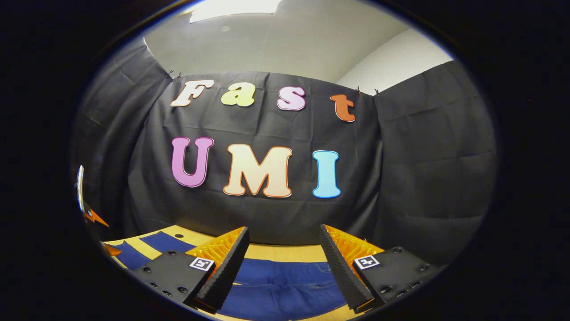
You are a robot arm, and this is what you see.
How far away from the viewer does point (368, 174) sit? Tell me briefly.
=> I'd estimate 79.4cm.
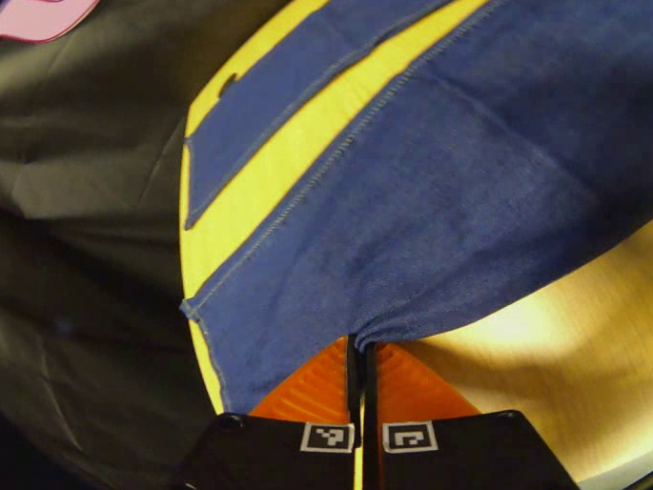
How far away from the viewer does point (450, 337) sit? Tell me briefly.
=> I'd estimate 13.9cm.
